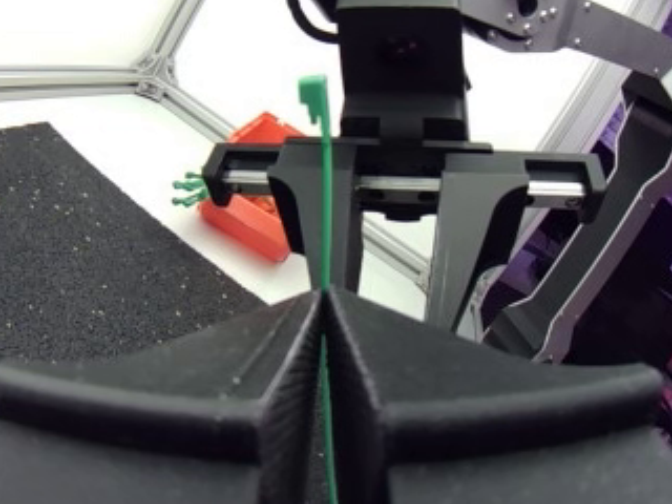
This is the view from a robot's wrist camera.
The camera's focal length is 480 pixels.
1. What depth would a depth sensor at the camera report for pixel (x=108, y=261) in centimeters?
41.6 centimetres.
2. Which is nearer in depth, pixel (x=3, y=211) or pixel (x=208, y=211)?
Pixel (x=3, y=211).
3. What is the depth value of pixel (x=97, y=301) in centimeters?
37.0 centimetres.
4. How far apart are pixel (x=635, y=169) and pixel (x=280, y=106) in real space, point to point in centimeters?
63.3 centimetres.
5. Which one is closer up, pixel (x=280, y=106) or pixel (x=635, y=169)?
Pixel (x=635, y=169).
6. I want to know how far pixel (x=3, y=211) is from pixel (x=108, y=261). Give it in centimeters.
11.4 centimetres.
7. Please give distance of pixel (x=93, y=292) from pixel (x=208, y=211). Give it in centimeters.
23.9 centimetres.
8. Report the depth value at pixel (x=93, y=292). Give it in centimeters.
37.4 centimetres.
